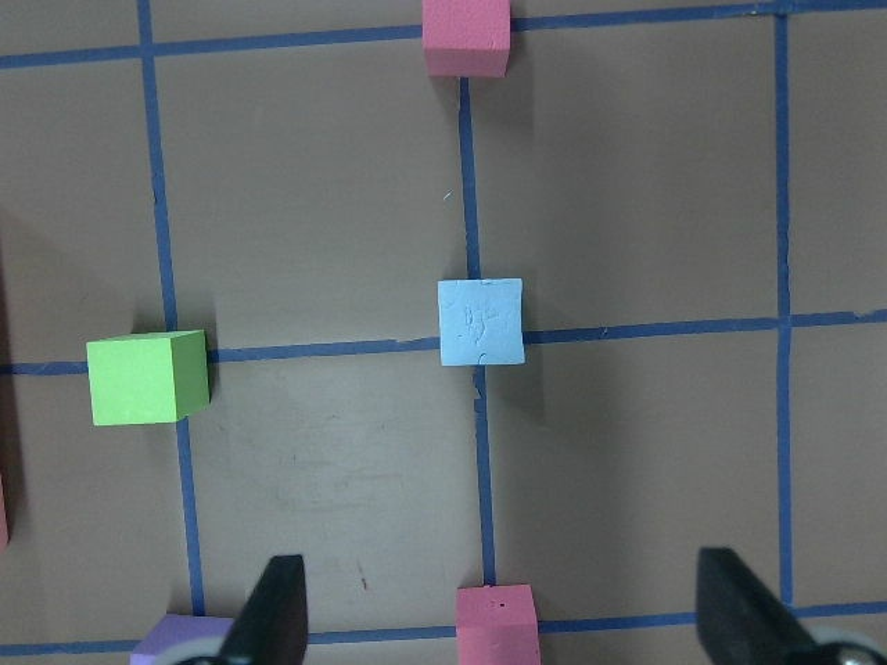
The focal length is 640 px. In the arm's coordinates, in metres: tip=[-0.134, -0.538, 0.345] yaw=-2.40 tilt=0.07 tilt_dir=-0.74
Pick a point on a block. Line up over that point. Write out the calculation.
Block: pixel (146, 377)
Going straight down, the gripper lands at: (469, 390)
Offset right in the image ≈ -0.227 m
Offset up in the image ≈ 0.021 m
Image right, in the arm's axes = (cos(yaw), sin(yaw)) = (cos(-2.40), sin(-2.40)) = (-0.737, -0.675)
Image up, in the arm's axes = (-sin(yaw), cos(yaw)) = (0.675, -0.737)
Move = offset right * image right + offset up * image up = -0.227 * (-0.737, -0.675) + 0.021 * (0.675, -0.737) = (0.181, 0.138) m
New position = tip + move = (-0.134, -0.538) + (0.181, 0.138) = (0.047, -0.400) m
Length of the move = sqrt(0.181^2 + 0.138^2) = 0.228 m
Lined up to begin with (within 0.02 m)? 0.228 >= 0.02, so no
